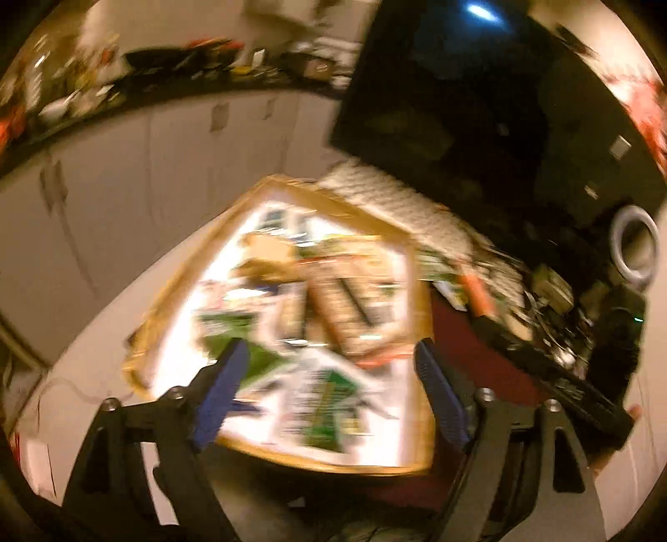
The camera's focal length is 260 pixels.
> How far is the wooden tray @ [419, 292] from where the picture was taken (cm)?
I'd say 27.8 cm.
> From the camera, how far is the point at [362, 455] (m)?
Its depth is about 0.170 m.
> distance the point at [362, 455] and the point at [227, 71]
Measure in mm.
Straight line: 1519 mm.
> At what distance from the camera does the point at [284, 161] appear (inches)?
Approximately 66.6 in.
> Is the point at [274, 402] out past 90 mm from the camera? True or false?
true
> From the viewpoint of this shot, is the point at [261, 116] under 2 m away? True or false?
true
